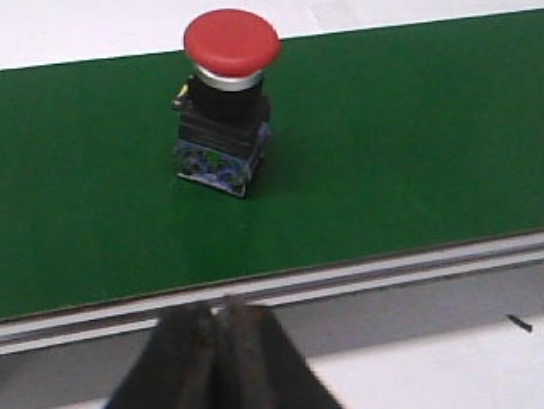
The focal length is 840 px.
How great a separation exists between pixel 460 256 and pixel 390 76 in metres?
0.112

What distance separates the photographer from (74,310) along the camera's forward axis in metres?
0.322

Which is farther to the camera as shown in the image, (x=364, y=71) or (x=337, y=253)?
(x=364, y=71)

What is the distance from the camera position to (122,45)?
53.8cm

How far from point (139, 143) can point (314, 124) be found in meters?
0.085

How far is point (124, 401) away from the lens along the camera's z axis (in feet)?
0.296

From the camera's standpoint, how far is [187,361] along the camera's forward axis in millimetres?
100

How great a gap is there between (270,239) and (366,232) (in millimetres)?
41

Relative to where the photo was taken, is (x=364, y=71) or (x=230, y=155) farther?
(x=364, y=71)

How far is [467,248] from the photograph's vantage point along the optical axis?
36.6cm

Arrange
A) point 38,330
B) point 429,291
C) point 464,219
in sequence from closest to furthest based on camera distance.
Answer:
point 38,330
point 464,219
point 429,291

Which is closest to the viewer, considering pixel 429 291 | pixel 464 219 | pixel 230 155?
pixel 230 155

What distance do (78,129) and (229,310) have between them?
288mm

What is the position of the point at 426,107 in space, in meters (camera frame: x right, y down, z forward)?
(0.076, -0.048, 0.422)

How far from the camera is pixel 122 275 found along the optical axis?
334 mm

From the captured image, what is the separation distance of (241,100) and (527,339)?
0.194 meters

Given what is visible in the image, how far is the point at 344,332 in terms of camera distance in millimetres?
412

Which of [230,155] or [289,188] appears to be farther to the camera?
[289,188]

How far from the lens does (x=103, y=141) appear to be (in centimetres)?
38.4

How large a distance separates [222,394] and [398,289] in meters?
0.332

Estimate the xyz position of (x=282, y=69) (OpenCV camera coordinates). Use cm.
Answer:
(0.5, -6.9, 43.1)

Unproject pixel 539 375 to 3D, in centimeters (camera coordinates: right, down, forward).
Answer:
(12.4, 7.9, 40.8)

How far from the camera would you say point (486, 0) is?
24.07 inches
